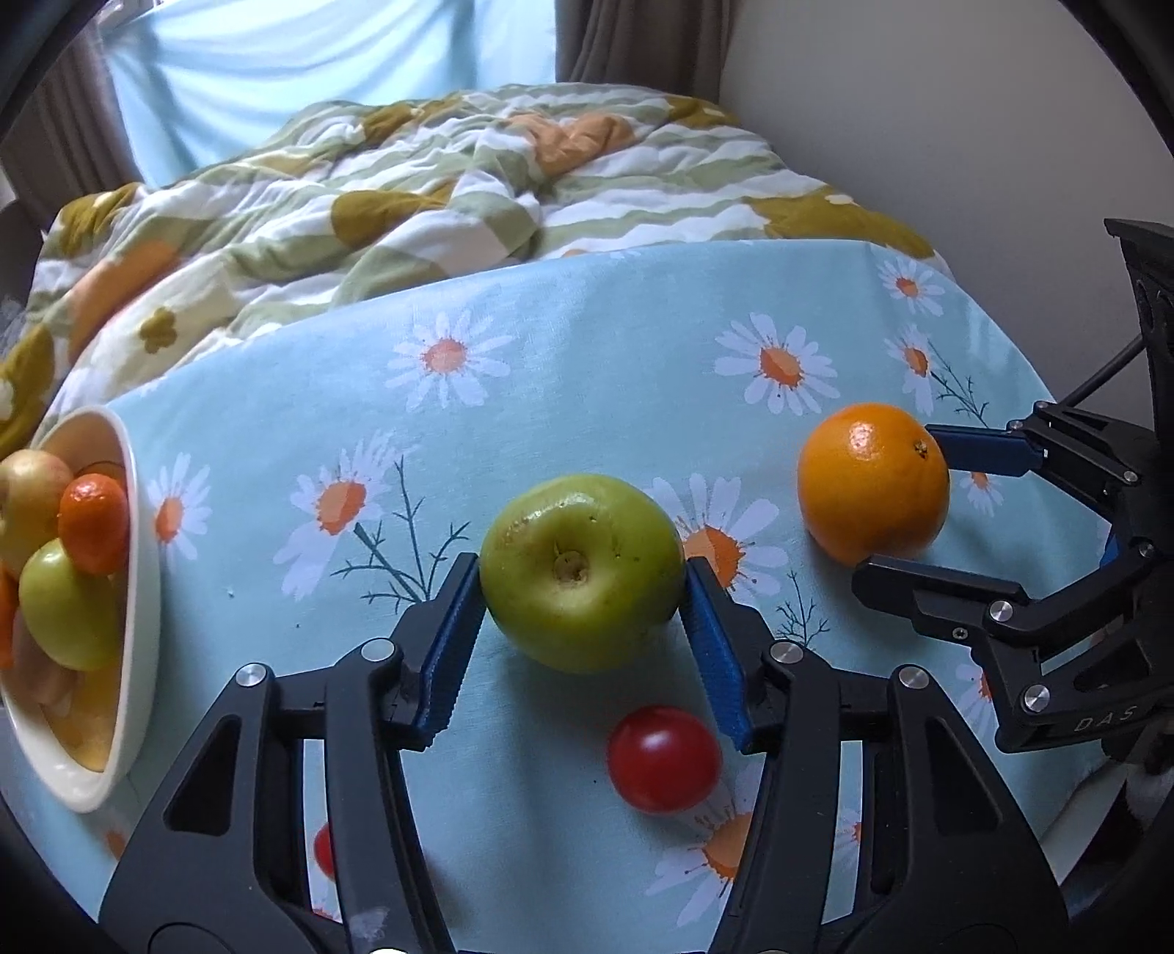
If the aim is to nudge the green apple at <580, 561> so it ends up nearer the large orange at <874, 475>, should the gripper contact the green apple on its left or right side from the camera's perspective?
Left.

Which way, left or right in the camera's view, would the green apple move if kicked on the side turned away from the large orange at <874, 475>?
Right.

